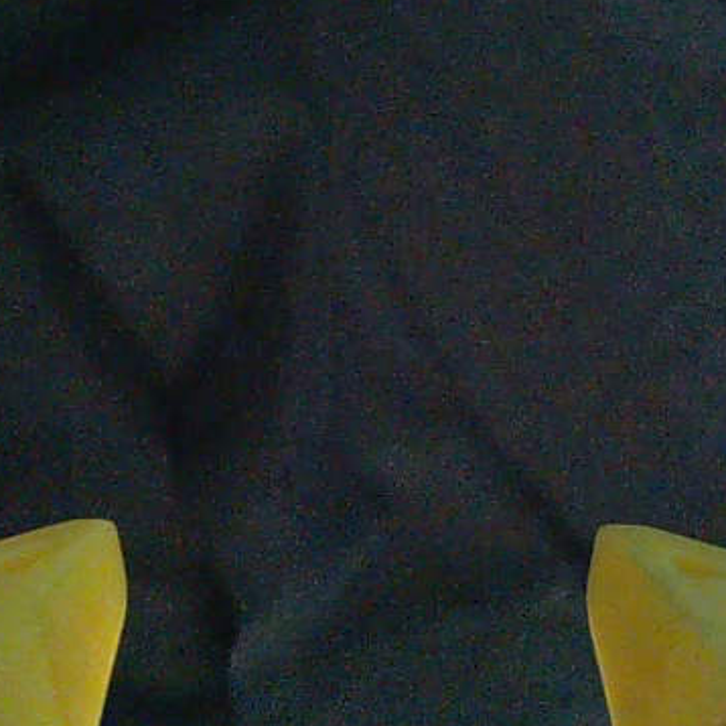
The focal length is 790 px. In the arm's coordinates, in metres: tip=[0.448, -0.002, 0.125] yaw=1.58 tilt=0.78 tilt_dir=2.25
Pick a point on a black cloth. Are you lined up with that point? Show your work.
Black cloth: at (359, 209)
Going straight down, the gripper lands at: (66, 414)
Offset right in the picture ≈ 0.083 m
Offset up in the picture ≈ 0.050 m
Picture right, in the arm's axes = (cos(yaw), sin(yaw)) = (cos(1.58), sin(1.58)) = (-0.009, 1.000)
Picture up, in the arm's axes = (-sin(yaw), cos(yaw)) = (-1.000, -0.009)
Move = offset right * picture right + offset up * picture up = 0.083 * (-0.009, 1.000) + 0.050 * (-1.000, -0.009) = (-0.051, 0.083) m
New position = tip + move = (0.448, -0.002) + (-0.051, 0.083) = (0.397, 0.081) m
Distance to move = sqrt((-0.051)^2 + 0.083^2) = 0.097 m
Lined up (within 0.02 m)? 0.097 >= 0.02, so no
